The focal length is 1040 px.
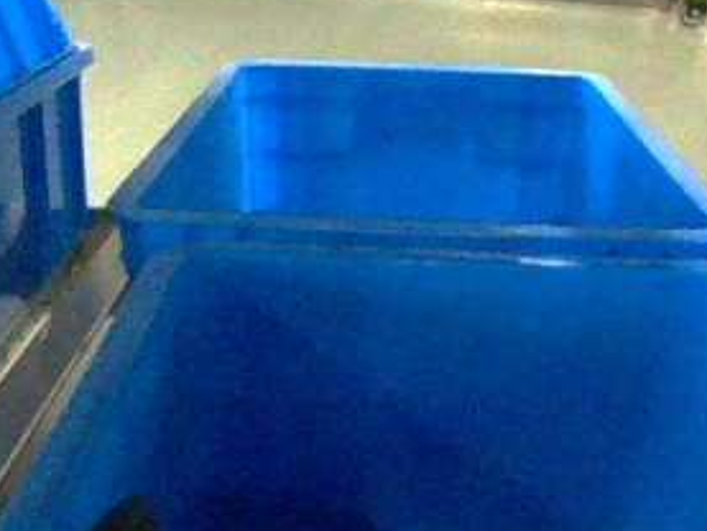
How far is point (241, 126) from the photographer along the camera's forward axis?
2.857 ft

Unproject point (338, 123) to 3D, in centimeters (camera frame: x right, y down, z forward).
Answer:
(-1.2, -12.0, 88.8)

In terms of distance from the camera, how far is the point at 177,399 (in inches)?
17.40

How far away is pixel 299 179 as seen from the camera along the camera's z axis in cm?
87.8

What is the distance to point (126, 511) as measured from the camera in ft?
0.335

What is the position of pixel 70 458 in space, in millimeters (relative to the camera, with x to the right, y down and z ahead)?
(-85, 58, 313)

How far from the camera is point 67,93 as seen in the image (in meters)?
0.847

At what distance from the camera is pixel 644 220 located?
0.651 meters

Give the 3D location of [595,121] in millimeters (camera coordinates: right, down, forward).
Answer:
(192, -114, 818)

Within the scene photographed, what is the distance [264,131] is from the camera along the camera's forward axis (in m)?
0.884

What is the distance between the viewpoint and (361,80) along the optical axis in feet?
2.916

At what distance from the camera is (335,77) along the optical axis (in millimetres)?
895
